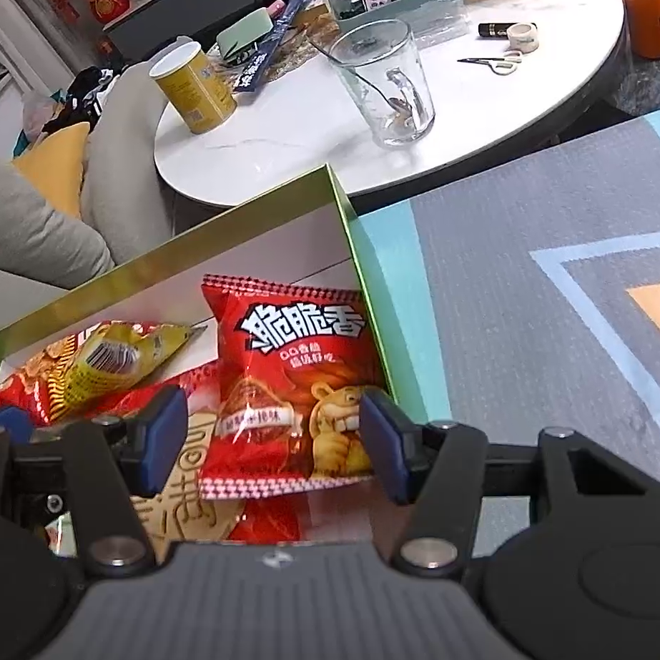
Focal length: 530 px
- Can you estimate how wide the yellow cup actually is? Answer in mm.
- The yellow cup is approximately 77 mm in width.
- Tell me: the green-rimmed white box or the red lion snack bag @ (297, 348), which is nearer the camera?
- Weighing the green-rimmed white box against the red lion snack bag @ (297, 348) for camera distance, the nearer is the red lion snack bag.
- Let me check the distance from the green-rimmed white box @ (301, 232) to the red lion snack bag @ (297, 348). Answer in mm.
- From the green-rimmed white box @ (301, 232) to the red lion snack bag @ (297, 348) it is 88 mm.
